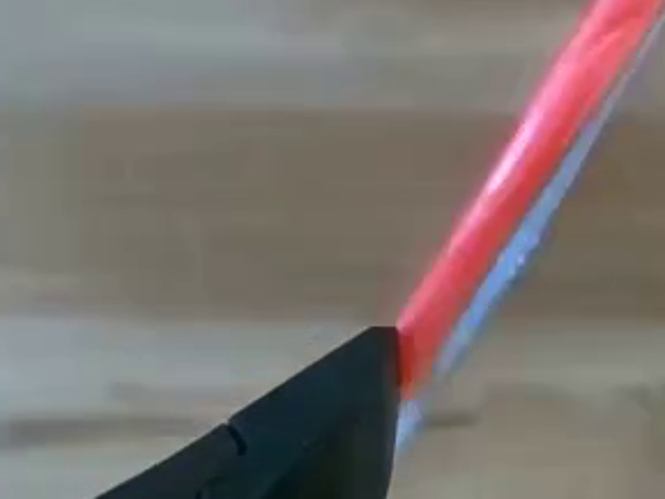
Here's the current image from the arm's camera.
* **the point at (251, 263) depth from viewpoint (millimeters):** 119
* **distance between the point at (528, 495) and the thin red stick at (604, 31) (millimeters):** 82
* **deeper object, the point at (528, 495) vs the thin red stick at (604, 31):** point at (528, 495)
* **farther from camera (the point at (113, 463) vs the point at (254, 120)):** point at (113, 463)
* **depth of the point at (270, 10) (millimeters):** 104
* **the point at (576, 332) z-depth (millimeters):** 119
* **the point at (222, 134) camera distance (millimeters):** 112
